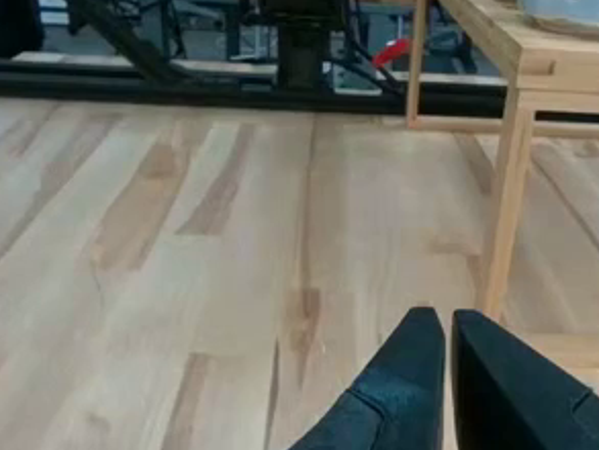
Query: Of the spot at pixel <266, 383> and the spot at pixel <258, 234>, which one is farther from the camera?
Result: In this photo, of the spot at pixel <258, 234> and the spot at pixel <266, 383>, the more distant one is the spot at pixel <258, 234>.
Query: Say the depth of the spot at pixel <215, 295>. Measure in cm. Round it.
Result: The depth of the spot at pixel <215, 295> is 40 centimeters.
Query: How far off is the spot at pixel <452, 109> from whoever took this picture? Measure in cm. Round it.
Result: The spot at pixel <452, 109> appears at a camera distance of 70 centimeters.
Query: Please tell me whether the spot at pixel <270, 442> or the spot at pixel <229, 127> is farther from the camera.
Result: For the spot at pixel <270, 442> versus the spot at pixel <229, 127>, the deeper object is the spot at pixel <229, 127>.
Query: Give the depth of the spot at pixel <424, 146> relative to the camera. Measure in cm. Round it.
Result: The spot at pixel <424, 146> is at a depth of 63 centimeters.
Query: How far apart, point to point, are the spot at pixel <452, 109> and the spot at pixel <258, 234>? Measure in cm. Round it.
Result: The spot at pixel <258, 234> lies at a distance from the spot at pixel <452, 109> of about 33 centimeters.
